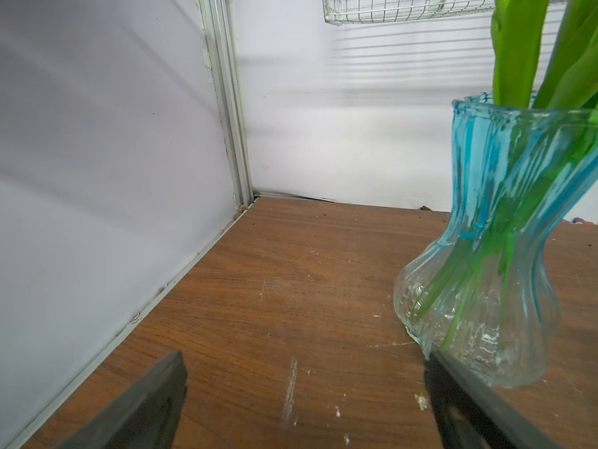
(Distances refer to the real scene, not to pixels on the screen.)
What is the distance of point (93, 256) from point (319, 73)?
402mm

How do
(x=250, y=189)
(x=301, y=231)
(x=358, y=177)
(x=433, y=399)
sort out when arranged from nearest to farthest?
(x=433, y=399) < (x=301, y=231) < (x=358, y=177) < (x=250, y=189)

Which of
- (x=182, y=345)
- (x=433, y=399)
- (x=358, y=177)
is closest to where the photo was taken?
(x=433, y=399)

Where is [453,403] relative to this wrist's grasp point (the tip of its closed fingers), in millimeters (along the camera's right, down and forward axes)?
(48, 4, -16)

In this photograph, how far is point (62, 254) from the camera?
0.25 m

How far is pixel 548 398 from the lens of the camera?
193mm

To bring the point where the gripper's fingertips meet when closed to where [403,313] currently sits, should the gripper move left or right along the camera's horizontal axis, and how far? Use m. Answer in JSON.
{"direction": "right", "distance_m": 0.095}

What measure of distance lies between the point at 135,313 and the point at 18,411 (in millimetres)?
122

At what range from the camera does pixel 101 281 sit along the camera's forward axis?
292 mm

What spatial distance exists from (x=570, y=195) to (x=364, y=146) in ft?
1.10

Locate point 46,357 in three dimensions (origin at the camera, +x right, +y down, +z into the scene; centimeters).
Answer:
(-24.4, 12.0, 24.7)

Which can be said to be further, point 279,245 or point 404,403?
point 279,245

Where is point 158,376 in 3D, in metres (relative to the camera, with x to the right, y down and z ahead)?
(-0.044, 0.045, 0.080)

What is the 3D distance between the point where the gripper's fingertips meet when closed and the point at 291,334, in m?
0.17

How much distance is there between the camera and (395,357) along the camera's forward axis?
22.9 cm

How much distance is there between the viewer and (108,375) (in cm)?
23.1

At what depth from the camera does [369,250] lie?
35.8 cm

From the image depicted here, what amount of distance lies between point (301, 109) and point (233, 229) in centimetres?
23.3

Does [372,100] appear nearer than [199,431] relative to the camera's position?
No

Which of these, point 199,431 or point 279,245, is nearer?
point 199,431

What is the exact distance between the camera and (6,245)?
0.22 m

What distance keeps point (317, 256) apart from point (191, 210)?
0.23 meters

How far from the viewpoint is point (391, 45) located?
0.38 metres

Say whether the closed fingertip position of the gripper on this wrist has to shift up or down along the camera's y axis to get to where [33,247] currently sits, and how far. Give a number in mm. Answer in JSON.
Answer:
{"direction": "up", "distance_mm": 30}

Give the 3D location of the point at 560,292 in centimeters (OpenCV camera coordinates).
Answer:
(29.1, 7.0, 27.6)

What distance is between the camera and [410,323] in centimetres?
22.6

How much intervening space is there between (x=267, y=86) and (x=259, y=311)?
1.198 feet
